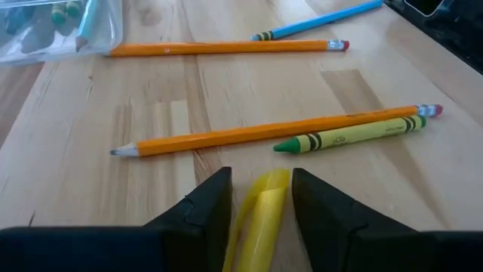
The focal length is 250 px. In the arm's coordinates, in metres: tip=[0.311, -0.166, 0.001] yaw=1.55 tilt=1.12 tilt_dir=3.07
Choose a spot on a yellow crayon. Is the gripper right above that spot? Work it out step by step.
Yellow crayon: pixel (259, 215)
Where the gripper would land: (265, 180)
Error right in the picture: about -0.004 m
Error up in the picture: about -0.018 m
Picture right, in the arm's axes = (cos(yaw), sin(yaw)) = (cos(1.55), sin(1.55)) = (0.021, 1.000)
Picture up, in the arm's axes = (-sin(yaw), cos(yaw)) = (-1.000, 0.021)
Move = error right * picture right + error up * picture up = -0.004 * (0.021, 1.000) + (-0.018) * (-1.000, 0.021) = (0.018, -0.004) m
Target = tip + move = (0.311, -0.166) + (0.018, -0.004) = (0.329, -0.170) m
Distance to move = sqrt(0.018^2 + (-0.004)^2) = 0.018 m
Lined up (within 0.02 m)? 0.018 < 0.02, so yes
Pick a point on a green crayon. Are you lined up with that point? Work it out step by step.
Green crayon: pixel (351, 135)
Where the gripper would land: (265, 180)
Error right in the picture: about 0.046 m
Error up in the picture: about 0.028 m
Picture right, in the arm's axes = (cos(yaw), sin(yaw)) = (cos(1.55), sin(1.55)) = (0.021, 1.000)
Picture up, in the arm's axes = (-sin(yaw), cos(yaw)) = (-1.000, 0.021)
Move = error right * picture right + error up * picture up = 0.046 * (0.021, 1.000) + 0.028 * (-1.000, 0.021) = (-0.027, 0.047) m
Target = tip + move = (0.311, -0.166) + (-0.027, 0.047) = (0.284, -0.119) m
Distance to move = sqrt((-0.027)^2 + 0.047^2) = 0.054 m
Lined up (within 0.02 m)? 0.054 >= 0.02, so no
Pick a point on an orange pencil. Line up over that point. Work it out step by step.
Orange pencil: pixel (256, 136)
Where the gripper would land: (265, 180)
Error right in the picture: about -0.003 m
Error up in the picture: about 0.024 m
Picture right, in the arm's axes = (cos(yaw), sin(yaw)) = (cos(1.55), sin(1.55)) = (0.021, 1.000)
Picture up, in the arm's axes = (-sin(yaw), cos(yaw)) = (-1.000, 0.021)
Move = error right * picture right + error up * picture up = -0.003 * (0.021, 1.000) + 0.024 * (-1.000, 0.021) = (-0.024, -0.002) m
Target = tip + move = (0.311, -0.166) + (-0.024, -0.002) = (0.287, -0.168) m
Distance to move = sqrt((-0.024)^2 + (-0.002)^2) = 0.024 m
Lined up before the move (within 0.02 m)? 0.024 >= 0.02, so no
